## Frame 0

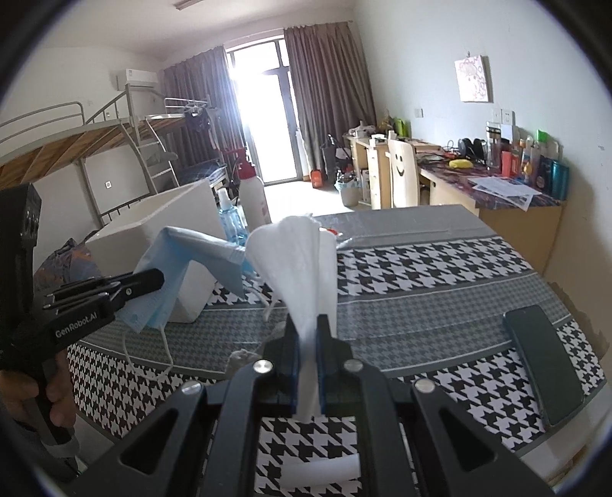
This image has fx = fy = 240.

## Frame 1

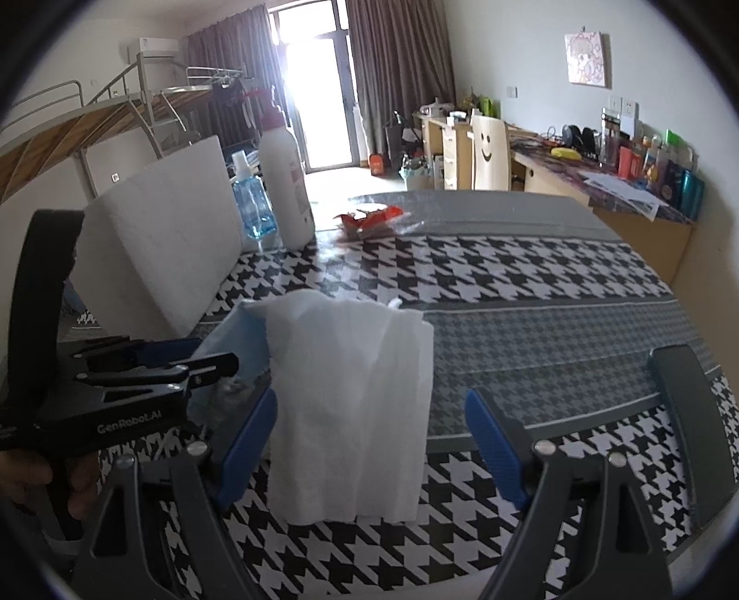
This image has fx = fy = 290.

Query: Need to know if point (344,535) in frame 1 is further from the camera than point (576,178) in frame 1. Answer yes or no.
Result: no
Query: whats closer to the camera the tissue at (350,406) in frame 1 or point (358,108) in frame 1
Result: the tissue at (350,406) in frame 1
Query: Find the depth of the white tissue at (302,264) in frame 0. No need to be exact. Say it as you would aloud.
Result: thirteen centimetres
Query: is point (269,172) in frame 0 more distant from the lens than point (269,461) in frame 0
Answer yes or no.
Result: yes
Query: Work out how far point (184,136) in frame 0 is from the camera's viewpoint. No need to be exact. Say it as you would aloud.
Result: three hundred twenty centimetres
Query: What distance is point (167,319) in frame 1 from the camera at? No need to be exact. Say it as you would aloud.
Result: twenty centimetres
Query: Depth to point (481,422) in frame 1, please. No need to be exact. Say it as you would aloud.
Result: ten centimetres
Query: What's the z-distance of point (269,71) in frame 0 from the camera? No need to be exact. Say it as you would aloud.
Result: two hundred eighty-one centimetres
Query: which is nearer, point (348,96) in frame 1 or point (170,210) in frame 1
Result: point (170,210) in frame 1
